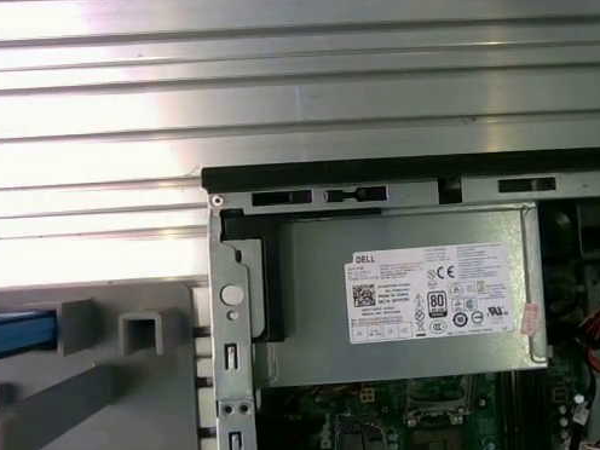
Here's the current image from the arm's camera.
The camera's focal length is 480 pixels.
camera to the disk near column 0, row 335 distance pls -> 28.6 cm
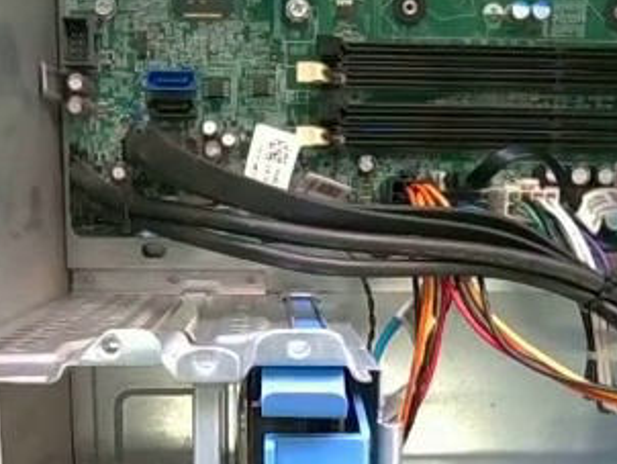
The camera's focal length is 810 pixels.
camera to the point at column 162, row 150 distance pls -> 23.2 cm
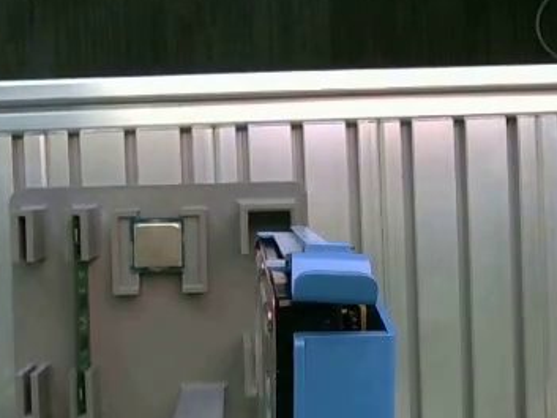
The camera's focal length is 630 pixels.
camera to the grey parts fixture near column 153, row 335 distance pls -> 43.8 cm
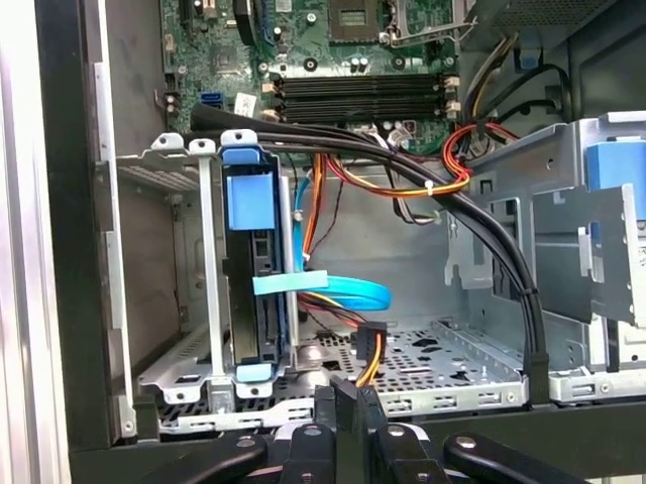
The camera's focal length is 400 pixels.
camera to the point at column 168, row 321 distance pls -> 30.2 cm
